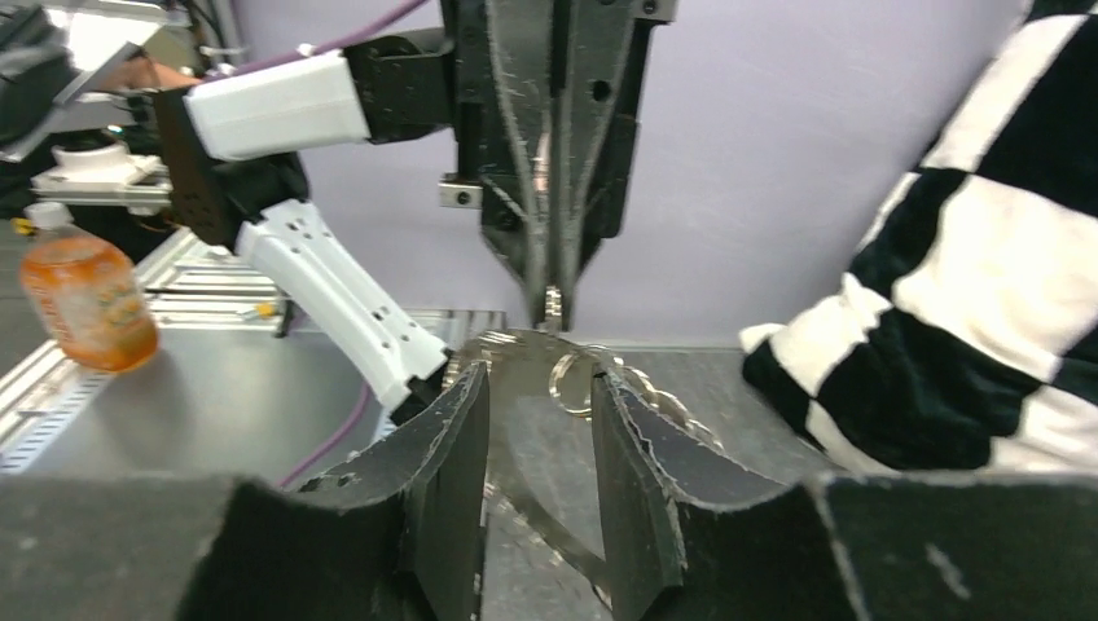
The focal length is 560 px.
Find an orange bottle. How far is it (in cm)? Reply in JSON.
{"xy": [82, 290], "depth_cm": 60.3}
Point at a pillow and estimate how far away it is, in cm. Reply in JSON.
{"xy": [927, 374], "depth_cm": 49.7}
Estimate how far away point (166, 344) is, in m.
0.723
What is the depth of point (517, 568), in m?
0.491
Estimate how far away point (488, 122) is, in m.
0.210
